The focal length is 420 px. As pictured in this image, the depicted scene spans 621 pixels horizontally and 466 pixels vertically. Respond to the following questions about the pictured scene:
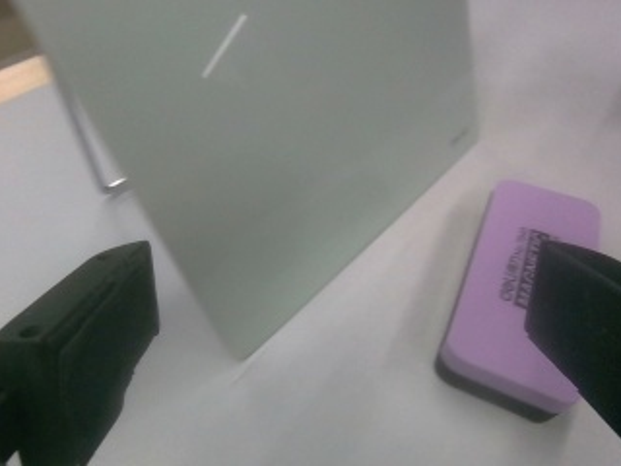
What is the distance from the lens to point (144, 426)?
171 mm

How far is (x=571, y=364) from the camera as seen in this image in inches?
3.17

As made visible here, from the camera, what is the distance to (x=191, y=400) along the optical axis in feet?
0.585

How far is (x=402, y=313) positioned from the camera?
8.06 inches

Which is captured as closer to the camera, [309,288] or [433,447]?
[433,447]

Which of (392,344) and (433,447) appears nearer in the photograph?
(433,447)

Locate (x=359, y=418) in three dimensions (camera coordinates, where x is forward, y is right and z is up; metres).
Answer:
(0.174, 0.020, -0.077)

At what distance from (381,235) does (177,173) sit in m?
0.127

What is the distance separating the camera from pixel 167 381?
0.601ft

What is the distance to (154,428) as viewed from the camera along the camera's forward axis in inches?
6.73

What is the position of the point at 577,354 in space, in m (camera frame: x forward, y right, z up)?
(0.079, 0.050, -0.023)

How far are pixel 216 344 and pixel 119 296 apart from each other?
5.02 inches

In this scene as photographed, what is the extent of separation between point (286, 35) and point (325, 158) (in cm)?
5.4

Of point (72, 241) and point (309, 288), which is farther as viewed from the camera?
point (72, 241)

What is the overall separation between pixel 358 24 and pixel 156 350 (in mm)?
173

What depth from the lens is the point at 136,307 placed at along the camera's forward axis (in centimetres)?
7.9

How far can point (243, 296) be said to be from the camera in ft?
0.588

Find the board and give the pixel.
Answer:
(276, 146)
